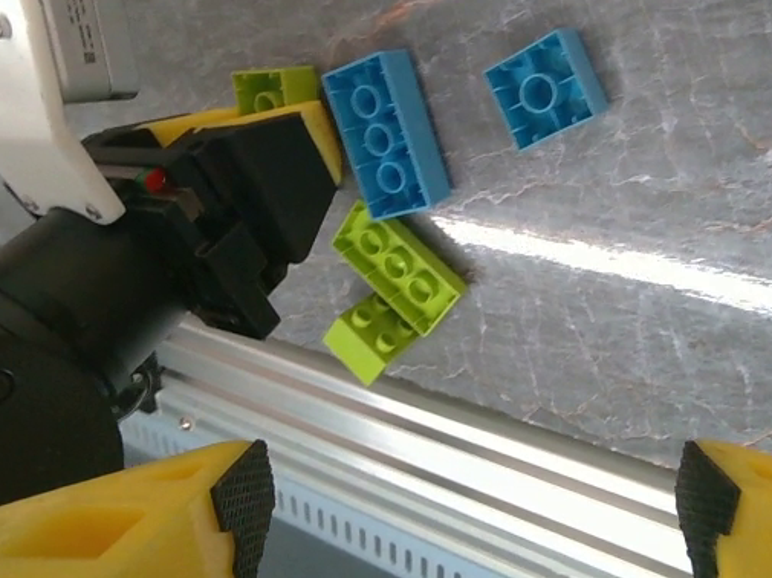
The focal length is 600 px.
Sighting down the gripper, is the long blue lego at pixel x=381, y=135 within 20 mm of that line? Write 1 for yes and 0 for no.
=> 0
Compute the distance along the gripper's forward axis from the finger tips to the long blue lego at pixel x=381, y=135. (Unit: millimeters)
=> 174
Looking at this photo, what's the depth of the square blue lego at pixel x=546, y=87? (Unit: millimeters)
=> 214
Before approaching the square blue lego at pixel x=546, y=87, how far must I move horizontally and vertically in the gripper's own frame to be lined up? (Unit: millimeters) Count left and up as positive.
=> [-27, 29]
